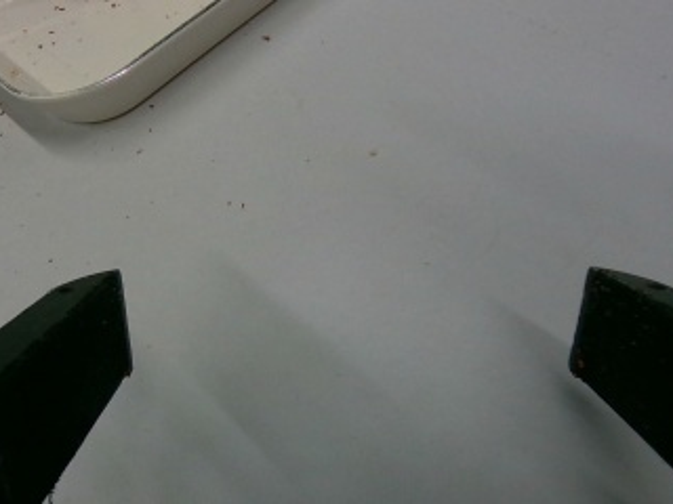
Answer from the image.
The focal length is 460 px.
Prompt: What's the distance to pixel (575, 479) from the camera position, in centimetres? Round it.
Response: 10 cm

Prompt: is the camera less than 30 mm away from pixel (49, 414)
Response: no

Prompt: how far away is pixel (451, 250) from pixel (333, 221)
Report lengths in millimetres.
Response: 33 mm

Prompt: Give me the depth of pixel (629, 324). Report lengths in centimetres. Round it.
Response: 8 cm

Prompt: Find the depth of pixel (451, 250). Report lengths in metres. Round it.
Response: 0.12 m

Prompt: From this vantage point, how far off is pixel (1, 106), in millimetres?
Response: 166 mm

